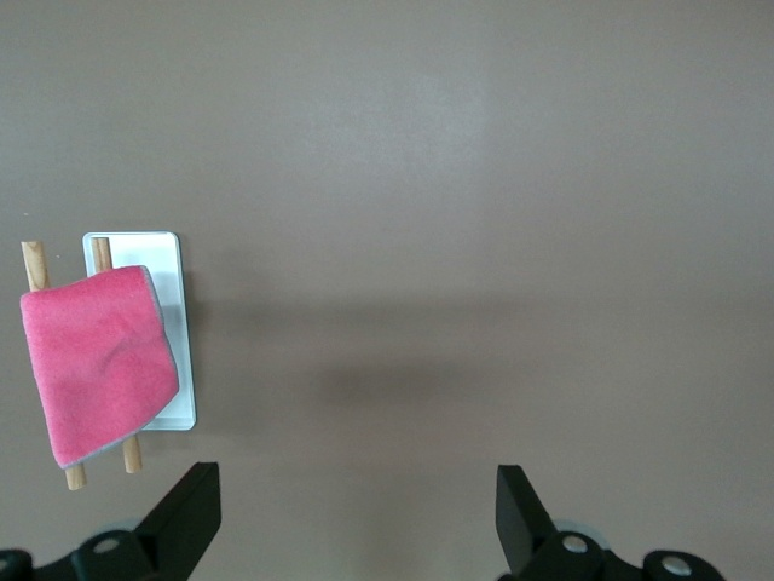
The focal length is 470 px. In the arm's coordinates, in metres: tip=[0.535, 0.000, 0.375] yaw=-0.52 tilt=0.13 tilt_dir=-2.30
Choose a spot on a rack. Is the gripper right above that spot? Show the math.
Rack: pixel (177, 285)
Where the gripper would land: (390, 277)
Gap right in the image ≈ -0.244 m
Gap up in the image ≈ -0.004 m
Image right, in the arm's axes = (cos(yaw), sin(yaw)) = (cos(-0.52), sin(-0.52)) = (0.868, -0.497)
Image up, in the arm's axes = (-sin(yaw), cos(yaw)) = (0.497, 0.868)
Move = gap right × image right + gap up × image up = -0.244 × (0.868, -0.497) + (-0.004) × (0.497, 0.868) = (-0.214, 0.118) m
Goal = tip + move = (0.535, 0.000) + (-0.214, 0.118) = (0.321, 0.118) m
Distance to move = √((-0.214)² + 0.118²) = 0.244 m
Lined up (within 0.02 m)? 0.244 ≥ 0.02, so no
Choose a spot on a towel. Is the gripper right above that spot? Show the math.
Towel: pixel (100, 361)
Where the gripper would land: (390, 277)
Gap right in the image ≈ -0.269 m
Gap up in the image ≈ -0.054 m
Image right, in the arm's axes = (cos(yaw), sin(yaw)) = (cos(-0.52), sin(-0.52)) = (0.868, -0.497)
Image up, in the arm's axes = (-sin(yaw), cos(yaw)) = (0.497, 0.868)
Move = gap right × image right + gap up × image up = -0.269 × (0.868, -0.497) + (-0.054) × (0.497, 0.868) = (-0.260, 0.087) m
Goal = tip + move = (0.535, 0.000) + (-0.260, 0.087) = (0.275, 0.087) m
Distance to move = √((-0.260)² + 0.087²) = 0.274 m
Lined up (within 0.02 m)? 0.274 ≥ 0.02, so no
